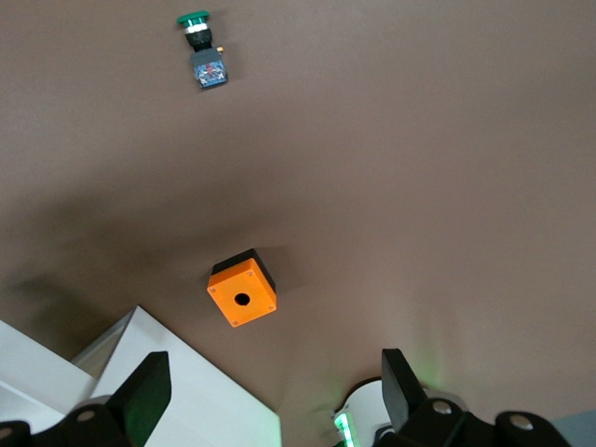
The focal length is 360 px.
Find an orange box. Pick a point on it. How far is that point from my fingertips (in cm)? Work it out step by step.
Where the fingertips would meet: at (276, 356), depth ≈ 16.4 cm
Orange box: at (240, 288), depth ≈ 50.4 cm
Forward = object depth - fingertip depth = 50.4 - 16.4 = 34.0 cm
Right of the fingertips ≈ -7.2 cm
Down from the fingertips ≈ 2.9 cm
Straight-line distance = sqrt(forward^2 + right^2 + down^2) = sqrt(34.0^2 + (-7.2)^2 + 2.9^2) = 34.9 cm
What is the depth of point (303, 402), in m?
0.70
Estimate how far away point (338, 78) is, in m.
0.46
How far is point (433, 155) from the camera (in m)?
0.51
